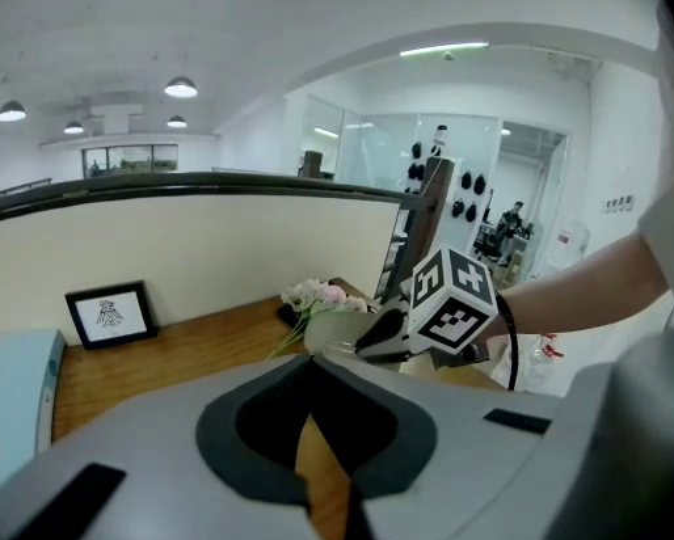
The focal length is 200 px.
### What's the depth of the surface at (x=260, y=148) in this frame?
Roughly 311.5 centimeters.

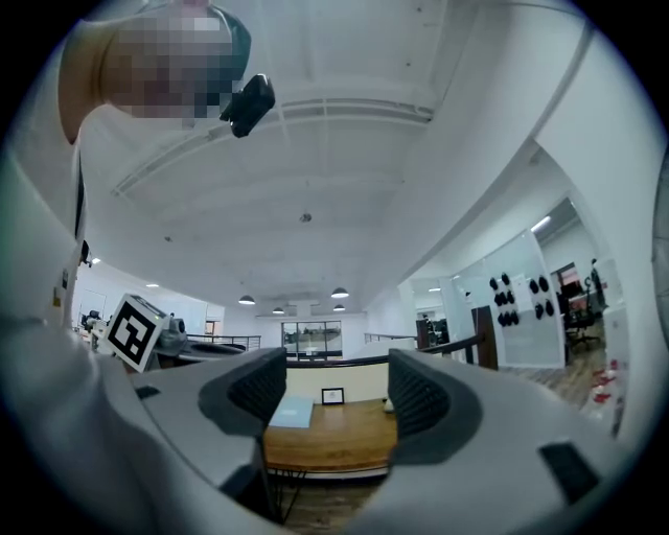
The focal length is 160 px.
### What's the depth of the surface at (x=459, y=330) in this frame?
Roughly 342.7 centimeters.

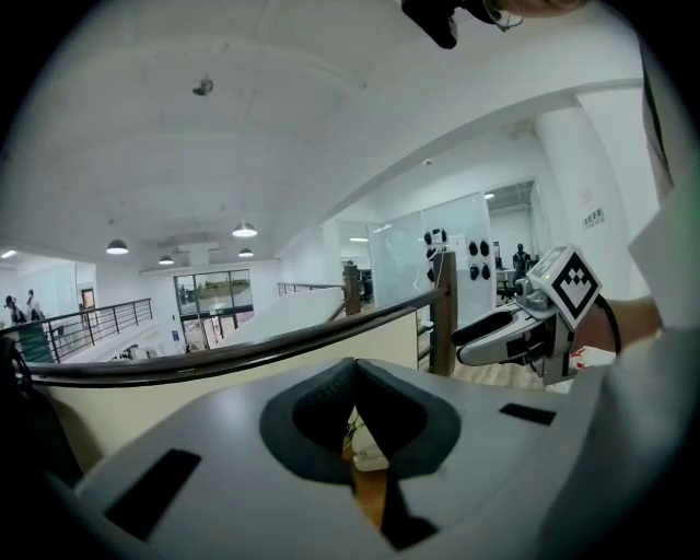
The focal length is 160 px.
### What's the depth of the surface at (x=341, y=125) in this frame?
Roughly 185.8 centimeters.

